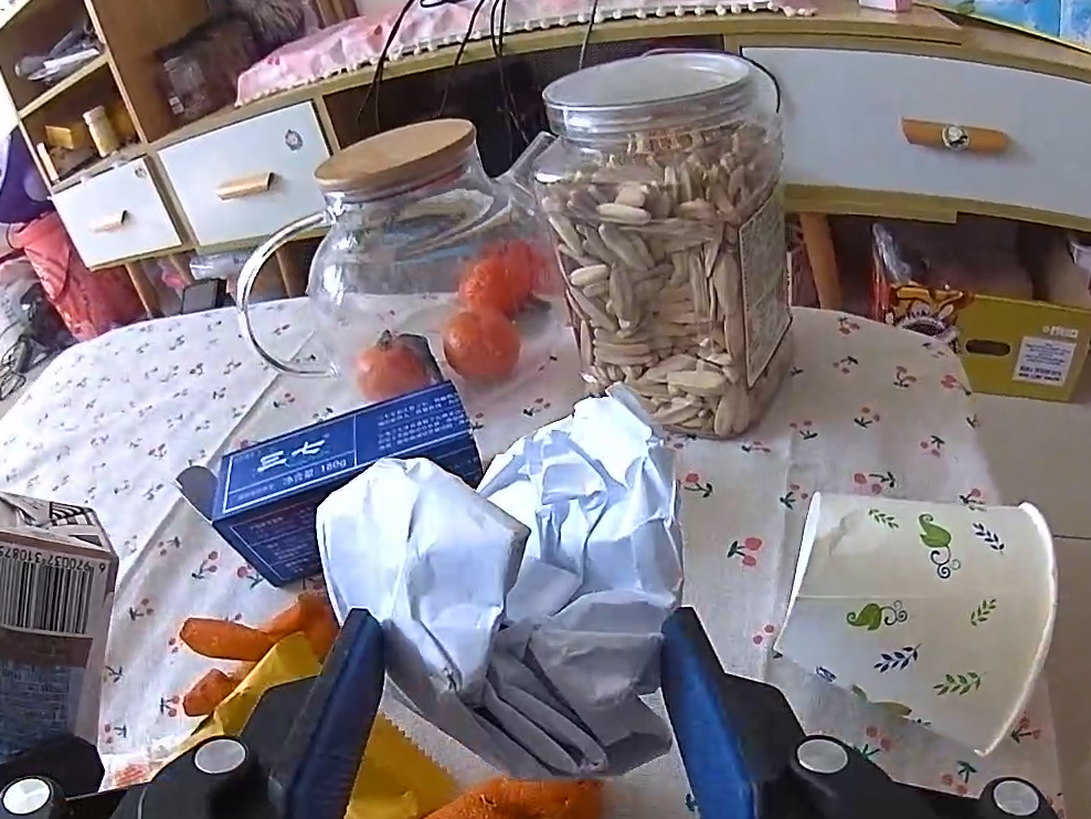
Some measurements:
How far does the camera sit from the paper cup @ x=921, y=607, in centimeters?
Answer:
It's 16.7 centimeters away.
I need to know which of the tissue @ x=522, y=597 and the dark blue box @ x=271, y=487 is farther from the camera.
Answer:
The dark blue box, I'd say.
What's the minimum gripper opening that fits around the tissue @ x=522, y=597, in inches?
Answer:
Around 2.0 inches, I'd say.
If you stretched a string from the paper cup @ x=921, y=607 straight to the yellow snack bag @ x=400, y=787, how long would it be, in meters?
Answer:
Roughly 0.166 meters.
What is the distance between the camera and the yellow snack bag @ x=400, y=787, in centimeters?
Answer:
It's roughly 19.4 centimeters from the lens.
